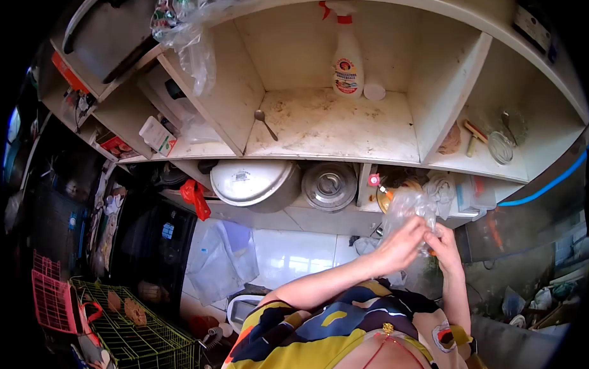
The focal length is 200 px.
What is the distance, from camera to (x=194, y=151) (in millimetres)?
579

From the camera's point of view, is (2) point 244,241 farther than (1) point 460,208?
Yes

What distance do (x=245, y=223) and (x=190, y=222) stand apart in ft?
2.204

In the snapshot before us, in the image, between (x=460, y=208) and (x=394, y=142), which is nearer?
(x=394, y=142)

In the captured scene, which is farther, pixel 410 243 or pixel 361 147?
pixel 361 147

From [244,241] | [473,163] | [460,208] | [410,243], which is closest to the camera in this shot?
[410,243]

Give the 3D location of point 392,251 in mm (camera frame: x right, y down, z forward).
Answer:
(182, 124, 315)

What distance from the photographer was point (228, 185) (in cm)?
64.4

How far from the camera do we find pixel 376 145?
441 mm

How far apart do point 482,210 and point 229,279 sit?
1.709m

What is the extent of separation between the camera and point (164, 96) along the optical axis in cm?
46.0

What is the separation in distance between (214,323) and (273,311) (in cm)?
136.9

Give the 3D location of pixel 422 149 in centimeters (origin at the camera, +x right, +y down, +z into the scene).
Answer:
(29.9, -8.6, 38.4)

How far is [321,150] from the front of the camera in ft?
1.525

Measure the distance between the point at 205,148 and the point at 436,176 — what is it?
900 mm

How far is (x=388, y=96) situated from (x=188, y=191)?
83.8cm

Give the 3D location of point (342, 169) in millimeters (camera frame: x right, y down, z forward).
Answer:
(173, -53, 693)

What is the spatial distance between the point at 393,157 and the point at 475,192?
490 mm

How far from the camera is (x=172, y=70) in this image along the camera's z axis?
255mm

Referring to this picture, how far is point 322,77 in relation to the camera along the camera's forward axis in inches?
22.71

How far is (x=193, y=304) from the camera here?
1324 mm

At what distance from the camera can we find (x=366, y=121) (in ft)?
1.553

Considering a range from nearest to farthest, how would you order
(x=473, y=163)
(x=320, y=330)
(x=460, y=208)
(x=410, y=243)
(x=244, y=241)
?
1. (x=320, y=330)
2. (x=410, y=243)
3. (x=473, y=163)
4. (x=460, y=208)
5. (x=244, y=241)
